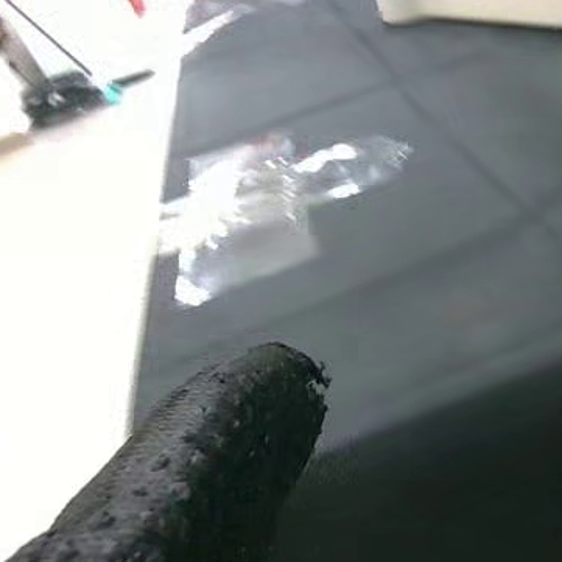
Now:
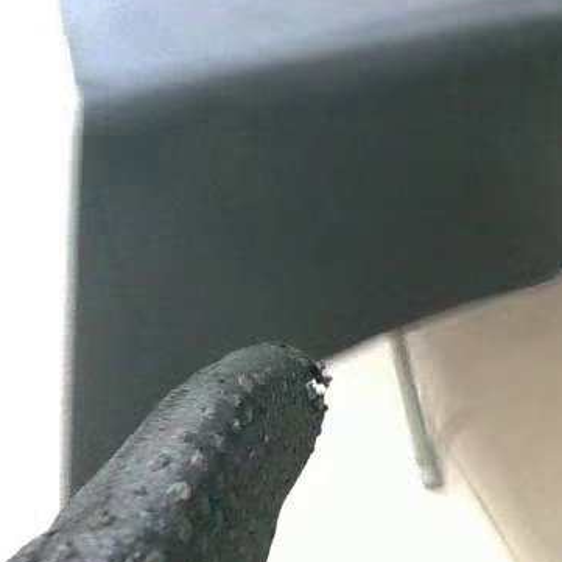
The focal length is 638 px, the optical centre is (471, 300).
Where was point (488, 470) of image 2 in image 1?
out of view
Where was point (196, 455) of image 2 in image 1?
on the gripper
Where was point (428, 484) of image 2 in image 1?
out of view
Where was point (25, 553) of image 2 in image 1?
on the gripper
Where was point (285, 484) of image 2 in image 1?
on the gripper
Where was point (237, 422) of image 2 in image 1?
on the gripper
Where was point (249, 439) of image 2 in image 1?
on the gripper
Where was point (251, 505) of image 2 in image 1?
on the gripper
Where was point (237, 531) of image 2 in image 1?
on the gripper
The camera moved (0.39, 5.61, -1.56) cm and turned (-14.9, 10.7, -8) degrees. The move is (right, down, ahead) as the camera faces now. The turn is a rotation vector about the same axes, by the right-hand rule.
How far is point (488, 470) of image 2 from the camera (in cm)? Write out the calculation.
Match in image 1: out of view, so can't triangulate
Depth ~ 84.1 cm
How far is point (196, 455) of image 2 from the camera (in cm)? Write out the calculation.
Match in image 1: it moves with the camera, so can't triangulate
Depth ~ 6.6 cm
